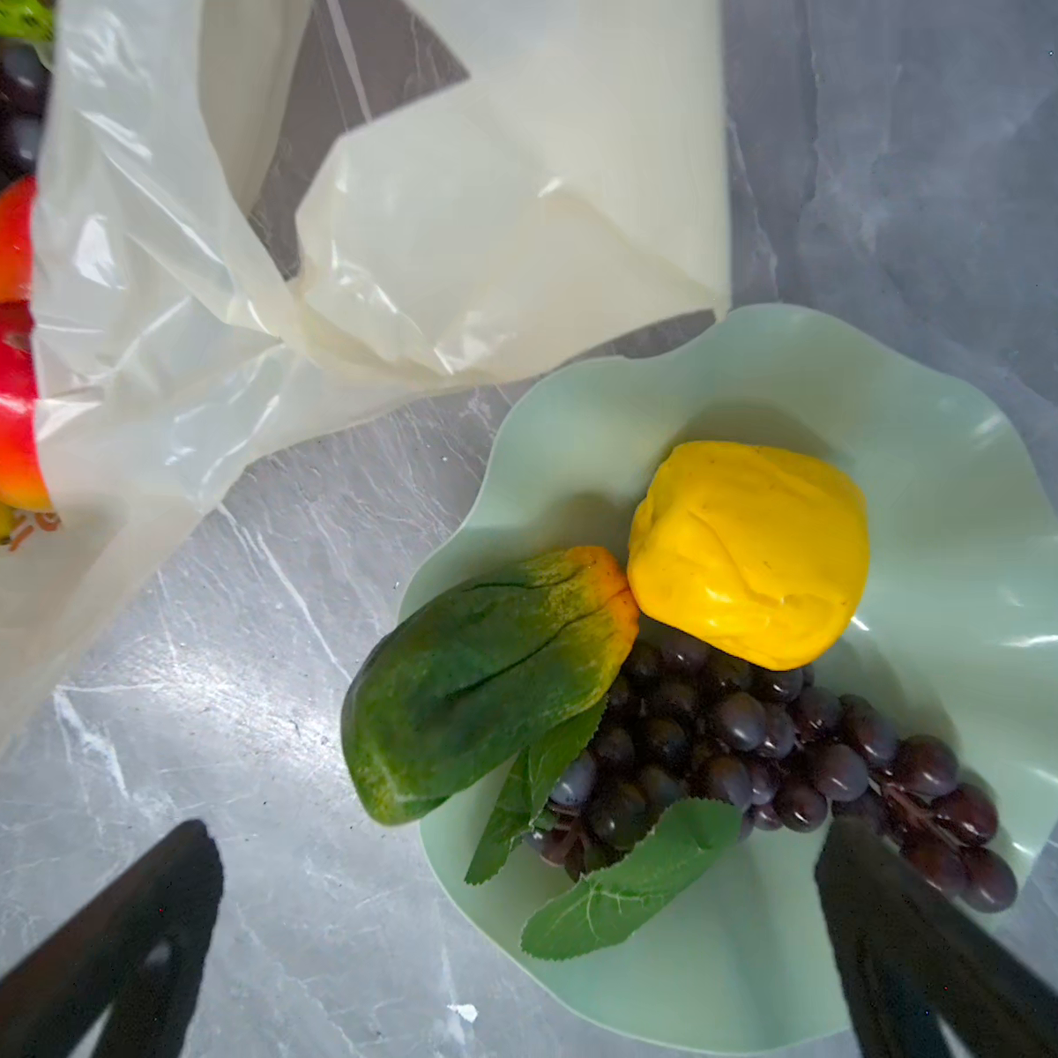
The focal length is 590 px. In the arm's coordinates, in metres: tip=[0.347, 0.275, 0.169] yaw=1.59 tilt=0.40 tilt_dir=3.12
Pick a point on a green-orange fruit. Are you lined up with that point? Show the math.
Green-orange fruit: at (487, 677)
Spot straight below the gripper: (515, 701)
Error right in the picture ~ -0.007 m
Error up in the picture ~ 0.006 m
Picture right, in the arm's axes = (cos(yaw), sin(yaw)) = (cos(1.59), sin(1.59)) = (-0.019, 1.000)
Picture up, in the arm's axes = (-sin(yaw), cos(yaw)) = (-1.000, -0.019)
Move = error right * picture right + error up * picture up = -0.007 * (-0.019, 1.000) + 0.006 * (-1.000, -0.019) = (-0.006, -0.007) m
Target = tip + move = (0.347, 0.275) + (-0.006, -0.007) = (0.341, 0.268) m
Length of the move = sqrt((-0.006)**2 + (-0.007)**2) = 0.009 m
Lined up (within 0.02 m)? 0.009 < 0.02, so yes
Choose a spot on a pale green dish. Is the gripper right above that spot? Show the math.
Pale green dish: at (983, 567)
Spot straight below the gripper: (515, 701)
Error right in the picture ~ 0.162 m
Error up in the picture ~ 0.024 m
Picture right, in the arm's axes = (cos(yaw), sin(yaw)) = (cos(1.59), sin(1.59)) = (-0.019, 1.000)
Picture up, in the arm's axes = (-sin(yaw), cos(yaw)) = (-1.000, -0.019)
Move = error right * picture right + error up * picture up = 0.162 * (-0.019, 1.000) + 0.024 * (-1.000, -0.019) = (-0.027, 0.162) m
Target = tip + move = (0.347, 0.275) + (-0.027, 0.162) = (0.320, 0.437) m
Length of the move = sqrt((-0.027)**2 + 0.162**2) = 0.164 m
Lined up (within 0.02 m)? 0.164 >= 0.02, so no
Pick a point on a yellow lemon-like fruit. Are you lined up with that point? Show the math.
Yellow lemon-like fruit: at (749, 549)
Spot straight below the gripper: (515, 701)
Error right in the picture ~ 0.070 m
Error up in the picture ~ 0.034 m
Picture right, in the arm's axes = (cos(yaw), sin(yaw)) = (cos(1.59), sin(1.59)) = (-0.019, 1.000)
Picture up, in the arm's axes = (-sin(yaw), cos(yaw)) = (-1.000, -0.019)
Move = error right * picture right + error up * picture up = 0.070 * (-0.019, 1.000) + 0.034 * (-1.000, -0.019) = (-0.035, 0.069) m
Target = tip + move = (0.347, 0.275) + (-0.035, 0.069) = (0.312, 0.344) m
Length of the move = sqrt((-0.035)**2 + 0.069**2) = 0.077 m
Lined up (within 0.02 m)? 0.077 >= 0.02, so no
